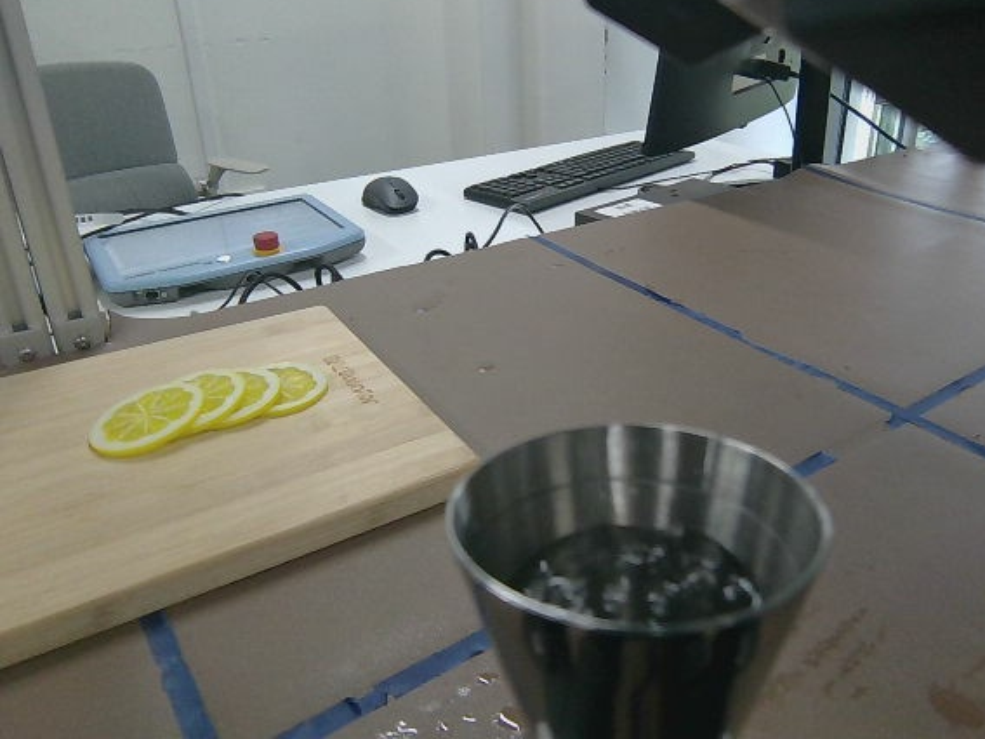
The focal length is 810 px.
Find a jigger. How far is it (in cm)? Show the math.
Pixel: (593, 677)
Opposite edges: (469, 581), (812, 581)
Size in the image = 812 - 469 = 343 px
Real size ~ 3.9 cm
Depth = focal length * real size / size in the image = 810 * 3.9 / 343 = 9.2 cm
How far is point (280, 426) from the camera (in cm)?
43.6
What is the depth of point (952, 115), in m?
0.09
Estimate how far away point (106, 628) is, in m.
0.33
